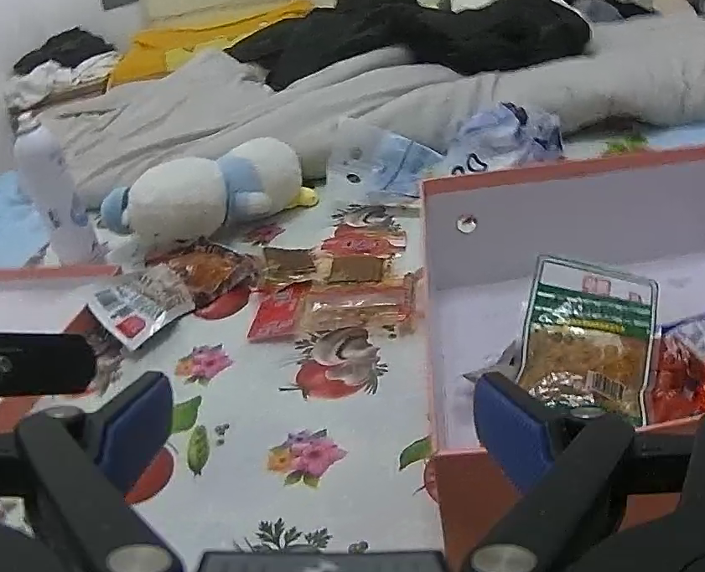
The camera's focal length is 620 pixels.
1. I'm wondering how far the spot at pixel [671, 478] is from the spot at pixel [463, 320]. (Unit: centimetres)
49.2 cm
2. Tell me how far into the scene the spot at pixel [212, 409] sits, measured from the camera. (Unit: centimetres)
52.2 cm
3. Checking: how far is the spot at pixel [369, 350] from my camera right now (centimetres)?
56.4 cm
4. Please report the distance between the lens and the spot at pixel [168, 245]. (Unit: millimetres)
777 mm
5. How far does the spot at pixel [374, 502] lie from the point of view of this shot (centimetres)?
40.9 cm
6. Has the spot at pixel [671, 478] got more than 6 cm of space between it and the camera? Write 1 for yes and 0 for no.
1
